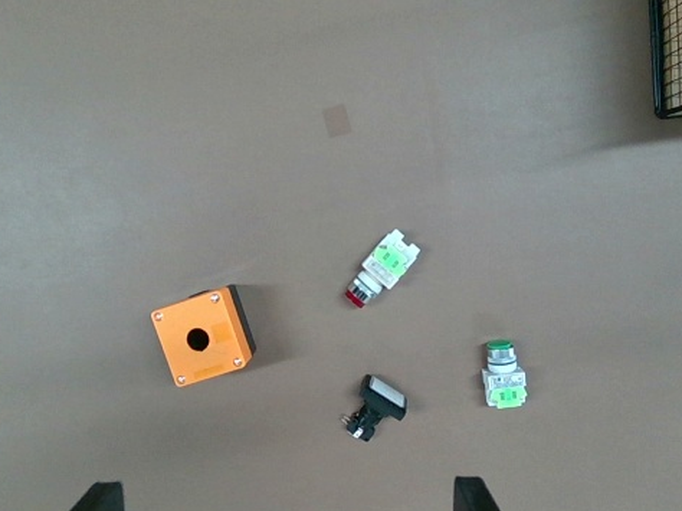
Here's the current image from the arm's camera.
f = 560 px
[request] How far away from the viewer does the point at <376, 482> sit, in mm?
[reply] 588mm
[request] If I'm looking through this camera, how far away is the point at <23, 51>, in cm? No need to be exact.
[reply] 57cm
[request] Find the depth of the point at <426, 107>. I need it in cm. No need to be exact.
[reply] 56cm
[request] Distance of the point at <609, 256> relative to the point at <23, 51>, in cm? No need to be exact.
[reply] 63cm
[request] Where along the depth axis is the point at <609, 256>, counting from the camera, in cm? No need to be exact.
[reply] 57cm
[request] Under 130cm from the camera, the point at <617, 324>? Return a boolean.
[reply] true
